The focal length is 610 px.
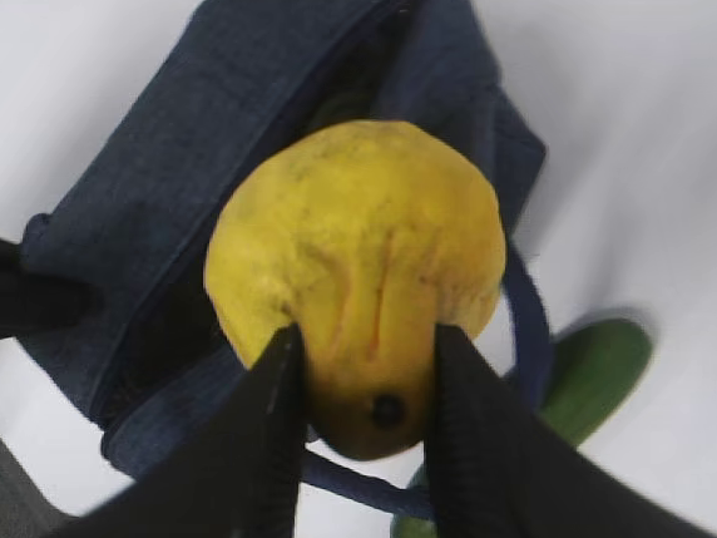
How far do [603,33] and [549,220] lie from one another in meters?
0.12

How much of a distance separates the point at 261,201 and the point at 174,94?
0.418 feet

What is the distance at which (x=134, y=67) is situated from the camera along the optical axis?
19.38 inches

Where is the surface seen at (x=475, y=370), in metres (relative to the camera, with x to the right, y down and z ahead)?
(0.019, 0.016, 0.098)

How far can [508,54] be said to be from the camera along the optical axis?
0.38 m

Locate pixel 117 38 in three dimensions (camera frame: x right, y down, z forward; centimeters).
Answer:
(-19.7, -18.9, 50.3)

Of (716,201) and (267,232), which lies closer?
(267,232)

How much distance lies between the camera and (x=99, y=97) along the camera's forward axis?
50.2cm

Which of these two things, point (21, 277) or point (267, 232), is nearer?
point (267, 232)

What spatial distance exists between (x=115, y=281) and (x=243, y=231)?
0.14 metres

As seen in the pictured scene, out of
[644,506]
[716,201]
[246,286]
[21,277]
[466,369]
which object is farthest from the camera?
[716,201]

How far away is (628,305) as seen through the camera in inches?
13.35

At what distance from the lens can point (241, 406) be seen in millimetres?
89

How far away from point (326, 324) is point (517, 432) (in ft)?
0.13

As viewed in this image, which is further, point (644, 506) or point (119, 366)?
point (119, 366)

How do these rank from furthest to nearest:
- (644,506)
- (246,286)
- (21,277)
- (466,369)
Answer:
(21,277) > (246,286) > (466,369) > (644,506)

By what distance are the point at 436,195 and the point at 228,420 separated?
60mm

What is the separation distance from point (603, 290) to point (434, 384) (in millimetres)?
271

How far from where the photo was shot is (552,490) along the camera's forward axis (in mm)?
69

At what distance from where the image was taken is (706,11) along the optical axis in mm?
343

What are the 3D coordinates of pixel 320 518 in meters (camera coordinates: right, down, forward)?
(-0.024, 0.155, 0.394)

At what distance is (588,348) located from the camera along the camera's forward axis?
12.51 inches

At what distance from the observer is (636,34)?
0.36 m
